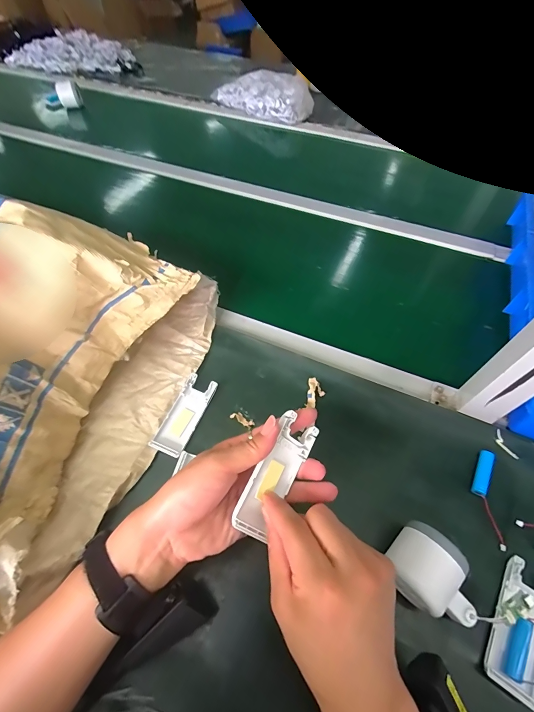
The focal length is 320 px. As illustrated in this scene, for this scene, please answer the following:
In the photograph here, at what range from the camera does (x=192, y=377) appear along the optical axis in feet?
1.40

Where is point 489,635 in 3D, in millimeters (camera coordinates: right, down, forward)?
(202, 253, 294)

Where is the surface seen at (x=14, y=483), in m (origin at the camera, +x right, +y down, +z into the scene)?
(-0.257, 0.129, 0.330)

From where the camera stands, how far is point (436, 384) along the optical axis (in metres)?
0.43

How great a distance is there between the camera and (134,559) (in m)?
0.25

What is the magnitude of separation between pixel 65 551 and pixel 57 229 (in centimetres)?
33.0

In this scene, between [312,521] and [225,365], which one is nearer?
[312,521]

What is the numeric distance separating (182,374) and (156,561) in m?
0.23

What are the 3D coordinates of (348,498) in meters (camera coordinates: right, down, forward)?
(0.095, 0.167, 0.381)

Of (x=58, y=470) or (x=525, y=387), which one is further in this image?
(x=58, y=470)

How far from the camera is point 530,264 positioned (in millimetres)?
488

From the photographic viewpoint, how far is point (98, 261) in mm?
357

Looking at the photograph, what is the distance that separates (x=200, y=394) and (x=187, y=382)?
23 mm

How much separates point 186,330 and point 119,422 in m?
0.15

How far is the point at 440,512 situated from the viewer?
365 millimetres

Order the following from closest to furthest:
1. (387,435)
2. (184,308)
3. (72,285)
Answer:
1. (72,285)
2. (387,435)
3. (184,308)

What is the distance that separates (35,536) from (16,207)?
13.66 inches

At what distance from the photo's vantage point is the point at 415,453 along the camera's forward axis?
397 mm

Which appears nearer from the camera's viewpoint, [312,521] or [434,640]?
[312,521]

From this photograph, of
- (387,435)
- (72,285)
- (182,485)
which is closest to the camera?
(182,485)

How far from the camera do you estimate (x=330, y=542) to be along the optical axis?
21.7 cm

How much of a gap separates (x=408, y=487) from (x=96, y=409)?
0.40 m

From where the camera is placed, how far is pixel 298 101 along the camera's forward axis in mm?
873
